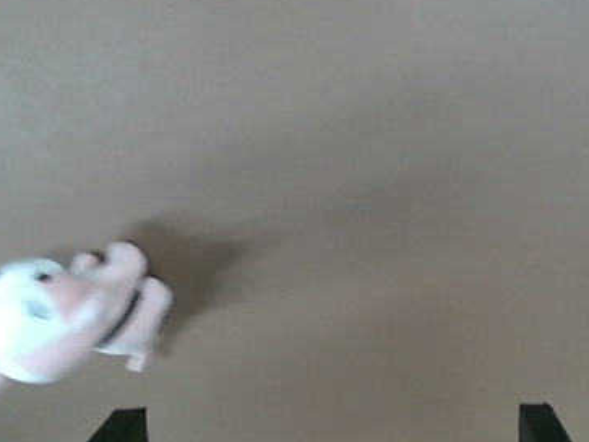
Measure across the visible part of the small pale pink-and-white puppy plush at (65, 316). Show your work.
Real span ~ 10.2 cm
Edge pixels: (55, 261), (75, 367)
Apparent span = sqrt((75 - 55)**2 + (367 - 261)**2) = 108 px
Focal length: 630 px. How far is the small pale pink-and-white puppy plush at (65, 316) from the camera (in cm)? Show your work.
Distance = focal length * real span / apparent span = 630 * 10.2 / 108 = 59.5 cm
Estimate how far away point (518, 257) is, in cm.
63.2
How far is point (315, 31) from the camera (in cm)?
59.7
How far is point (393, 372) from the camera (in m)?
0.695
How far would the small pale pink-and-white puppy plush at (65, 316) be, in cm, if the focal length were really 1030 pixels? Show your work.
Distance = focal length * real span / apparent span = 1030 * 10.2 / 108 = 97.3 cm
